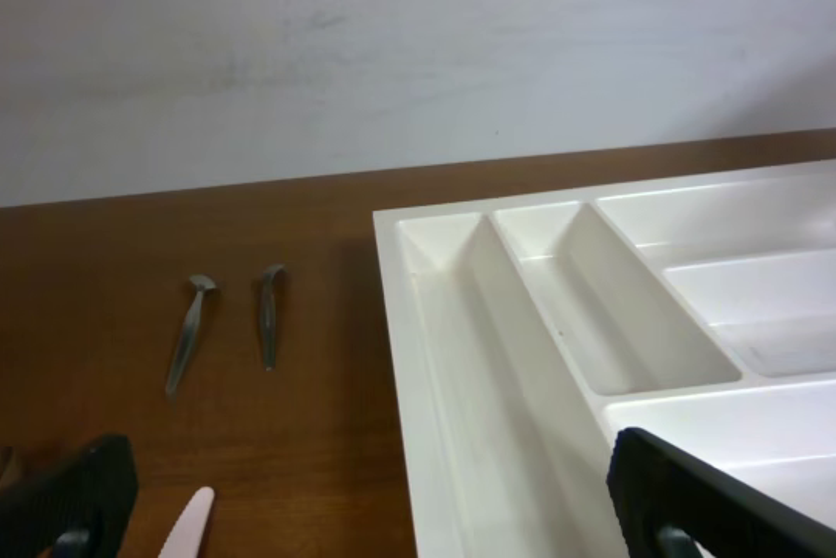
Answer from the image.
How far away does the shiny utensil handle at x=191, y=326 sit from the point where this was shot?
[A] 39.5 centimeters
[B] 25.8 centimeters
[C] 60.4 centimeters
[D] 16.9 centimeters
A
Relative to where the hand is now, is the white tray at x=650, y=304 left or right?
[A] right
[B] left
A
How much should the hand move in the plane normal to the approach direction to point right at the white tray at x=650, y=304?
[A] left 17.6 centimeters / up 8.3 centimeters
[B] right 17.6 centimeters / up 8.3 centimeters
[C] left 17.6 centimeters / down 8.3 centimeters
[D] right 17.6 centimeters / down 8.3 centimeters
D
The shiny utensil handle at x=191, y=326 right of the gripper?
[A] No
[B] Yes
A
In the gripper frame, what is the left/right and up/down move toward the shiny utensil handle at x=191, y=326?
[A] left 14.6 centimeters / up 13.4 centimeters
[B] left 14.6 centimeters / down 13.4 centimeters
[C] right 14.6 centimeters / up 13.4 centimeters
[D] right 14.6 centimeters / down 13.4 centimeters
B
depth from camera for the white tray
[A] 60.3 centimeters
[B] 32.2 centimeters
B
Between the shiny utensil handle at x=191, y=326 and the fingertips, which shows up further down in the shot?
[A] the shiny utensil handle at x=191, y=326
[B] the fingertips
B
